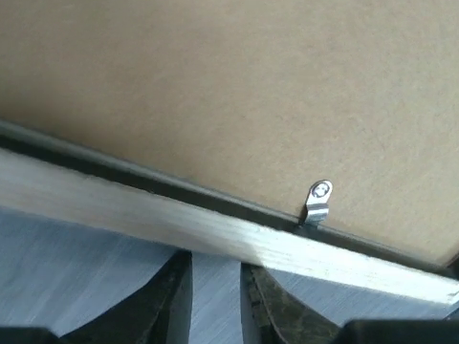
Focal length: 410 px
Please say distance from gripper finger tip until the brown board at (420,90). I need it in centimetres. Answer: 8.8 cm
